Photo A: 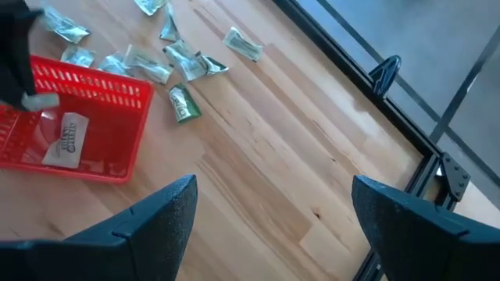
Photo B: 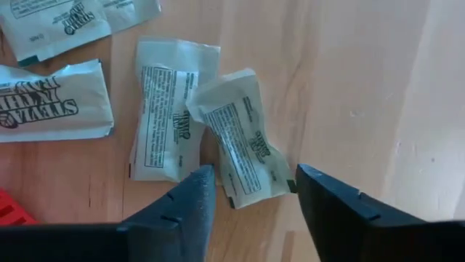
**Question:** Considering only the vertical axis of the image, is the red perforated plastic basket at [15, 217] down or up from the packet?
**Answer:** down

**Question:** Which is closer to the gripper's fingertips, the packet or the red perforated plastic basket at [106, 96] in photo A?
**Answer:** the red perforated plastic basket

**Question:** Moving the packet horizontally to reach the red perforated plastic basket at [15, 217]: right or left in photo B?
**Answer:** left

